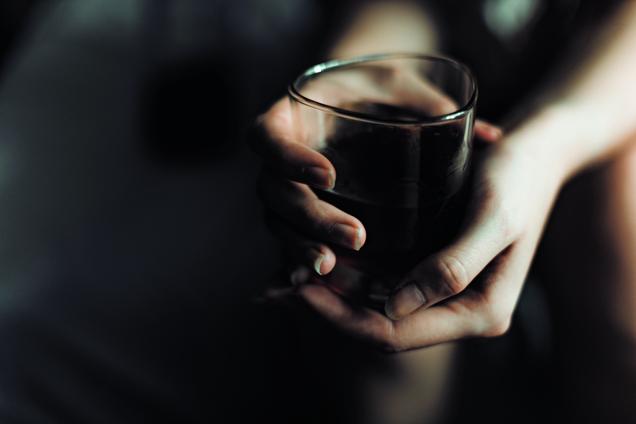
[INFO] distance camera to the glass tumbler: 22 centimetres
[INFO] the point at column 434, row 153 depth value: 22 centimetres
[INFO] camera range to the point at column 19, row 302: 33 centimetres
[INFO] distance camera to the point at column 586, row 232: 32 centimetres
[INFO] distance from camera to the point at column 96, row 364: 31 centimetres
